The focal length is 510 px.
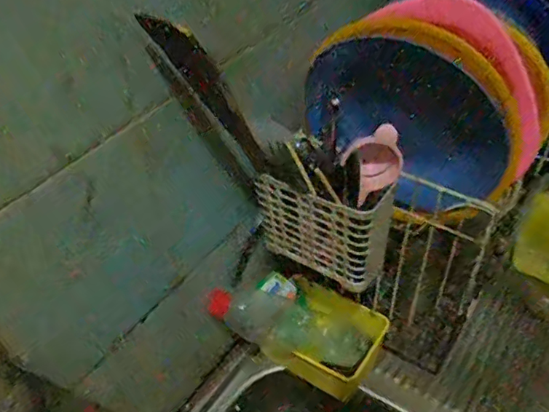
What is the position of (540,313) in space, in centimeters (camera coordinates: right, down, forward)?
(30.3, 12.2, 56.6)

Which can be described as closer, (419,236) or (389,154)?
(389,154)

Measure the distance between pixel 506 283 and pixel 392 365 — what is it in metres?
0.202

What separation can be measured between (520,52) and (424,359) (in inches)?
15.97

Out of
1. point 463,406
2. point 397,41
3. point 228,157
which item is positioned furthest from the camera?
point 463,406

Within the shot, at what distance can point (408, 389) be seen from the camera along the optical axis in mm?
674

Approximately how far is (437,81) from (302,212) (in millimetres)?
181

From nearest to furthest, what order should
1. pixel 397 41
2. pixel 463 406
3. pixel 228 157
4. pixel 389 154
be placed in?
pixel 397 41 → pixel 389 154 → pixel 228 157 → pixel 463 406

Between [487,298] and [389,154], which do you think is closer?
[389,154]

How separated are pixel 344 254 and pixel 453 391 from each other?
0.923ft

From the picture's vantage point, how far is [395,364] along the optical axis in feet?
2.254

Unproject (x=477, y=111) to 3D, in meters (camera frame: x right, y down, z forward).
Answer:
(0.175, -0.082, 0.440)

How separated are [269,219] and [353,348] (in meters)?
0.252

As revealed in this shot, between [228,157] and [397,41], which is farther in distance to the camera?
[228,157]

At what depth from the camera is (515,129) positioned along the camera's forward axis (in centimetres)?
45.8

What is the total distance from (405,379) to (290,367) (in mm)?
157

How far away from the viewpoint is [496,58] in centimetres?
47.2

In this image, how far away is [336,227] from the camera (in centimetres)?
51.2

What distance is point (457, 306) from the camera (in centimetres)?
61.6

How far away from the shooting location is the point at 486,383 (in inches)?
24.99

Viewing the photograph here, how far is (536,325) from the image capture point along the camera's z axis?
575mm

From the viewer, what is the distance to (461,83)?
1.390ft

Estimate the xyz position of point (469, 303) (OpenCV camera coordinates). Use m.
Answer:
(0.236, 0.118, 0.606)
